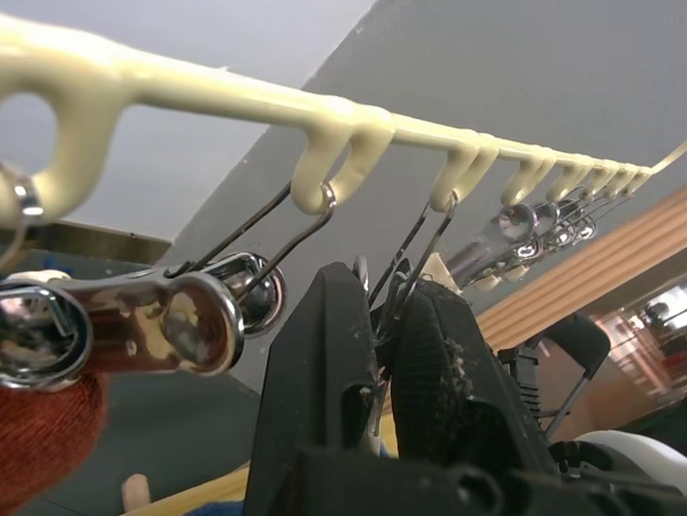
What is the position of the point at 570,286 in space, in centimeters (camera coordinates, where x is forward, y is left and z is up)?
(42.1, -21.3, -2.7)

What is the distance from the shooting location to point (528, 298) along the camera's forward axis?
17.94 inches

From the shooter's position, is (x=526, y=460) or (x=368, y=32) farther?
(x=368, y=32)

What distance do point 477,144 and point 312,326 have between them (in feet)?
0.178

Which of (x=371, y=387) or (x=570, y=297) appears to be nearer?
(x=371, y=387)

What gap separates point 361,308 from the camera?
77mm

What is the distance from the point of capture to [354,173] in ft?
0.278

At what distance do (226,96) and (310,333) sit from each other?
38 mm

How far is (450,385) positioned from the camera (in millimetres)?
67

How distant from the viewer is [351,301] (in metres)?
0.079

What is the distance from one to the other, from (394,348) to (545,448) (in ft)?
0.105

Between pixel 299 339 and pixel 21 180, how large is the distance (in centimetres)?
4.6

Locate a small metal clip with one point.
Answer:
(408, 254)

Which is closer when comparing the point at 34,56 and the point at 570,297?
the point at 34,56

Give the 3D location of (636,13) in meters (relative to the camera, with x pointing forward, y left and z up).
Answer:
(0.502, -0.330, 0.276)

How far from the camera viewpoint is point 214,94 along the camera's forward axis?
6.1 cm

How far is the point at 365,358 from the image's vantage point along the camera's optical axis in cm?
6.7

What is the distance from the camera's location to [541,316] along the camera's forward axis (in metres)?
0.440
